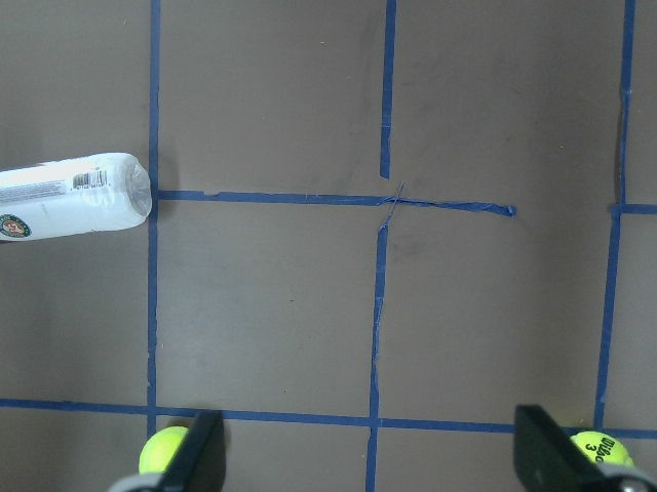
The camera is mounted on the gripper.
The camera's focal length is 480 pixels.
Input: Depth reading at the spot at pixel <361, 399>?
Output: It's about 20.2 in away.
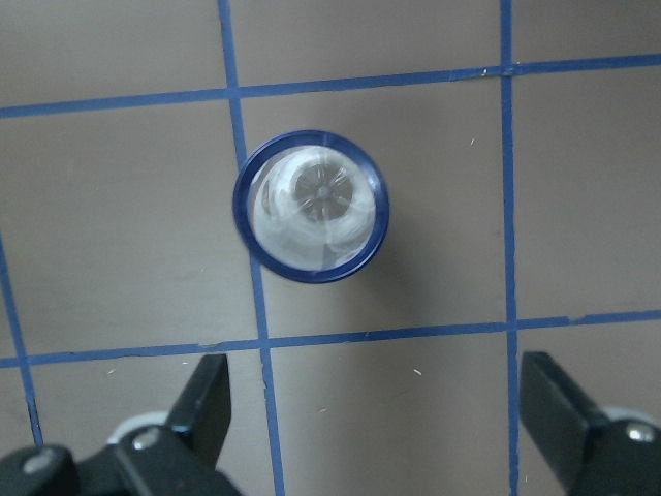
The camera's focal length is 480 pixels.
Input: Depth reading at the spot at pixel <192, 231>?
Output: It's about 17.8 in away.
